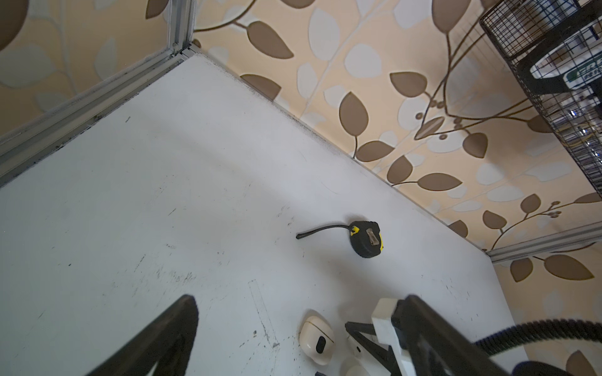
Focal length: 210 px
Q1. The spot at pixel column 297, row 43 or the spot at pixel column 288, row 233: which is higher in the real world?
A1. The spot at pixel column 297, row 43 is higher.

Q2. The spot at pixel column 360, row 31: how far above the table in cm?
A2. Its height is 21.7 centimetres.

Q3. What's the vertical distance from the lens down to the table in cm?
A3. It's 31.0 centimetres up.

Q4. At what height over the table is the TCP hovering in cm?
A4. The drop is 21.8 centimetres.

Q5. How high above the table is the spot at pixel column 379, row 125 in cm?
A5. Its height is 10.1 centimetres.

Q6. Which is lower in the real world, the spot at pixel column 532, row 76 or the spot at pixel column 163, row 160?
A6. The spot at pixel column 163, row 160 is lower.

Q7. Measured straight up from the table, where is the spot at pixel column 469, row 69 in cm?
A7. It's 29.2 centimetres up.

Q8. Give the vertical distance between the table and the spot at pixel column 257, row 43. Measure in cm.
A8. It's 7.5 centimetres up.

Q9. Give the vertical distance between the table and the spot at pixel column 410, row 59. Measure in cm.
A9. It's 23.9 centimetres up.

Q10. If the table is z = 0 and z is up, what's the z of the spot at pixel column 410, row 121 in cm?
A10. It's 15.4 centimetres up.

